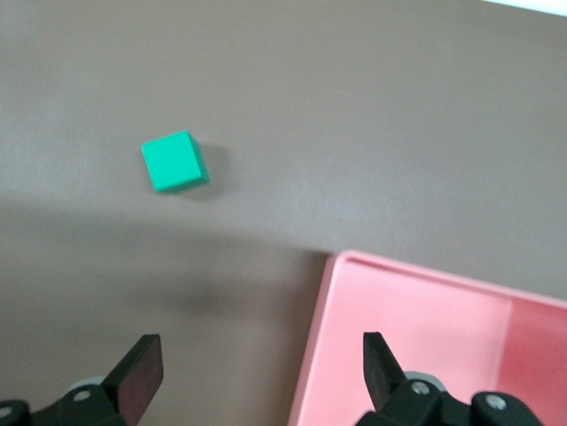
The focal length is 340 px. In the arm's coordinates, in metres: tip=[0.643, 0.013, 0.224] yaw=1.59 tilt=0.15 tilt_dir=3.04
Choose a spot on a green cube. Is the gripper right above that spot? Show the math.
Green cube: at (174, 161)
Spot straight below the gripper: (270, 274)
Gap right in the image ≈ -0.091 m
Gap up in the image ≈ 0.119 m
Image right, in the arm's axes = (cos(yaw), sin(yaw)) = (cos(1.59), sin(1.59)) = (-0.019, 1.000)
Image up, in the arm's axes = (-sin(yaw), cos(yaw)) = (-1.000, -0.019)
Move = gap right × image right + gap up × image up = -0.091 × (-0.019, 1.000) + 0.119 × (-1.000, -0.019) = (-0.117, -0.093) m
Target = tip + move = (0.643, 0.013) + (-0.117, -0.093) = (0.526, -0.080) m
Length of the move = √((-0.117)² + (-0.093)²) = 0.149 m
Lined up (within 0.02 m)? 0.149 ≥ 0.02, so no
